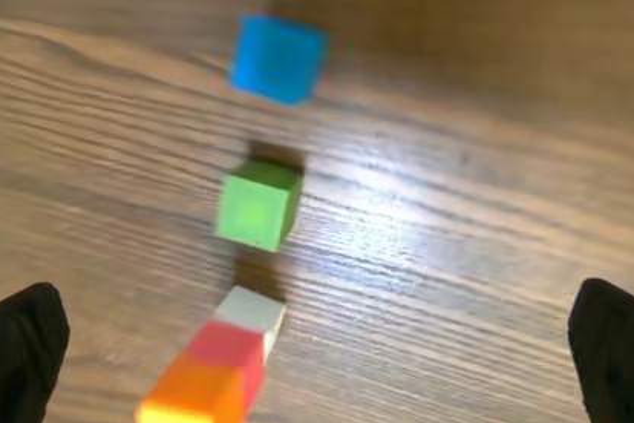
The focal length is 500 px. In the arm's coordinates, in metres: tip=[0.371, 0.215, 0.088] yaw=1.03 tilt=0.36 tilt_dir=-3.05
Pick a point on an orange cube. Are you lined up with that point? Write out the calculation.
Orange cube: at (190, 390)
Spot straight below the gripper: (364, 179)
Gap right in the image ≈ -0.047 m
Gap up in the image ≈ -0.060 m
Image right, in the arm's axes = (cos(yaw), sin(yaw)) = (cos(1.03), sin(1.03)) = (0.515, 0.857)
Image up, in the arm's axes = (-sin(yaw), cos(yaw)) = (-0.857, 0.515)
Move = gap right × image right + gap up × image up = -0.047 × (0.515, 0.857) + (-0.060) × (-0.857, 0.515) = (0.027, -0.071) m
New position = tip + move = (0.371, 0.215) + (0.027, -0.071) = (0.398, 0.144) m
Length of the move = √(0.027² + (-0.071)²) = 0.076 m
Lined up (within 0.02 m)? 0.076 ≥ 0.02, so no
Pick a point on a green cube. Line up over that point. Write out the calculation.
Green cube: at (259, 207)
Spot straight below the gripper: (364, 179)
Gap right in the image ≈ -0.035 m
Gap up in the image ≈ -0.007 m
Image right, in the arm's axes = (cos(yaw), sin(yaw)) = (cos(1.03), sin(1.03)) = (0.515, 0.857)
Image up, in the arm's axes = (-sin(yaw), cos(yaw)) = (-0.857, 0.515)
Move = gap right × image right + gap up × image up = -0.035 × (0.515, 0.857) + (-0.007) × (-0.857, 0.515) = (-0.012, -0.034) m
New position = tip + move = (0.371, 0.215) + (-0.012, -0.034) = (0.359, 0.181) m
Length of the move = √((-0.012)² + (-0.034)²) = 0.036 m
Already lined up (within 0.02 m)? 0.036 ≥ 0.02, so no
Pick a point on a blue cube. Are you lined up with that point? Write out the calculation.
Blue cube: at (277, 57)
Spot straight below the gripper: (364, 179)
Gap right in the image ≈ -0.029 m
Gap up in the image ≈ 0.048 m
Image right, in the arm's axes = (cos(yaw), sin(yaw)) = (cos(1.03), sin(1.03)) = (0.515, 0.857)
Image up, in the arm's axes = (-sin(yaw), cos(yaw)) = (-0.857, 0.515)
Move = gap right × image right + gap up × image up = -0.029 × (0.515, 0.857) + 0.048 × (-0.857, 0.515) = (-0.056, 0.000) m
New position = tip + move = (0.371, 0.215) + (-0.056, 0.000) = (0.315, 0.215) m
Length of the move = √((-0.056)² + 0.000²) = 0.056 m
Lined up (within 0.02 m)? 0.056 ≥ 0.02, so no
